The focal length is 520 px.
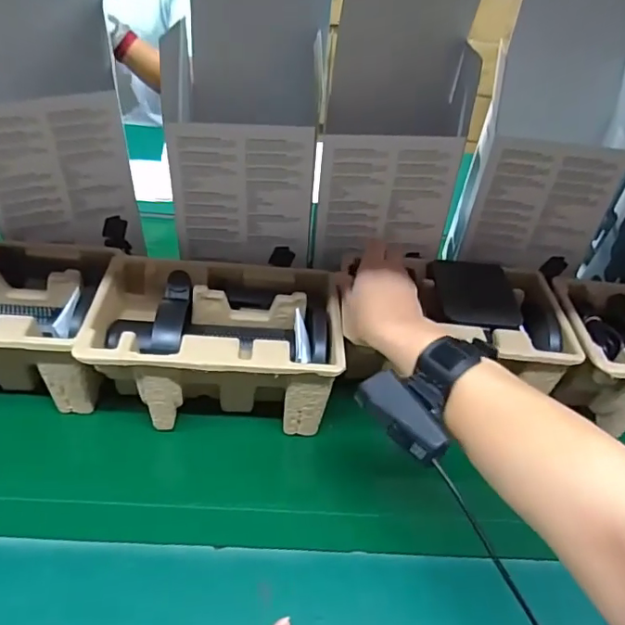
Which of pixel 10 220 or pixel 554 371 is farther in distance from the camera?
pixel 10 220

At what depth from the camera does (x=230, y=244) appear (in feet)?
1.957

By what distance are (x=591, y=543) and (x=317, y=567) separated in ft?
0.744

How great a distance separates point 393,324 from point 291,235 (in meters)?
0.218

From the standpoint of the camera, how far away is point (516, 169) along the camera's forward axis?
0.582m

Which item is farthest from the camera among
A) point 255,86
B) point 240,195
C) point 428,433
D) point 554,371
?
point 255,86

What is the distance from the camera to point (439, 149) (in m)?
0.531

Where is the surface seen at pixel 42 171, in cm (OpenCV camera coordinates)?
(-28.1, -14.7, 54.4)

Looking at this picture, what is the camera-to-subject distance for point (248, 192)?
55.3 cm

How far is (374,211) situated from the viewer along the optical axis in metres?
0.578

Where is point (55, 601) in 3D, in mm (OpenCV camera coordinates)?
(-191, 214, 388)

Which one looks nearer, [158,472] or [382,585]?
[382,585]

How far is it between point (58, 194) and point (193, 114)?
173 mm

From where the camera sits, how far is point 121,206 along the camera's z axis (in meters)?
0.607

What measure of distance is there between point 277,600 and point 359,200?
38.8 cm

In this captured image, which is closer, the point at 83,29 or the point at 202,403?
the point at 202,403

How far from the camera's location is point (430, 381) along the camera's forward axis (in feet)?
1.235

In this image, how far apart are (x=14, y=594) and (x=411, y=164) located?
50.8 cm

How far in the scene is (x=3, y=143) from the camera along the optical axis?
504 millimetres

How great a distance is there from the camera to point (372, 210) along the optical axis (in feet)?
1.890

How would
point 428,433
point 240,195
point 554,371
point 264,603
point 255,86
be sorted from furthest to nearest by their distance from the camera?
point 255,86
point 240,195
point 554,371
point 264,603
point 428,433

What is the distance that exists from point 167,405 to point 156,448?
111 mm

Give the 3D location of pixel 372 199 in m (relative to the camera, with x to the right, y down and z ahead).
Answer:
(0.065, -0.122, 0.567)
